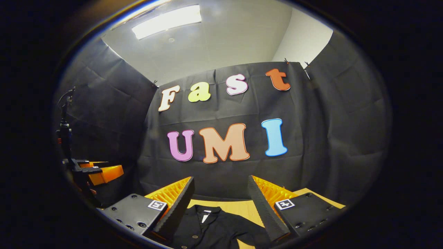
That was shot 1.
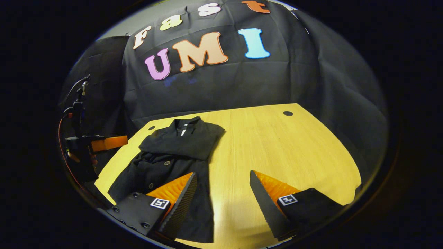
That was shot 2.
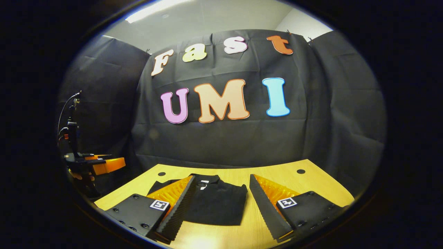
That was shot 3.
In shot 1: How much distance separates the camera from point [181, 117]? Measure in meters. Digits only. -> 1.027
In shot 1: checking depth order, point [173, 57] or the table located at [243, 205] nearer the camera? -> table located at [243, 205]
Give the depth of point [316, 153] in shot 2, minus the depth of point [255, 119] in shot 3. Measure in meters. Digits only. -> -0.444
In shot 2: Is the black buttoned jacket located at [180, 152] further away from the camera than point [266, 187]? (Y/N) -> Y
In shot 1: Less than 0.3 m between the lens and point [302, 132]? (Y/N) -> N
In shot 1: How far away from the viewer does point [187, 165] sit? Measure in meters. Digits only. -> 0.907
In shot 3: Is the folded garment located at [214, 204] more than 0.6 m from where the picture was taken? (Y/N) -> N
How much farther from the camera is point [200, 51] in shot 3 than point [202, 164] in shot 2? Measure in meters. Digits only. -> 0.378
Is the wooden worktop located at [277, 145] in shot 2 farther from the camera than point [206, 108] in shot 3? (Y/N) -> N
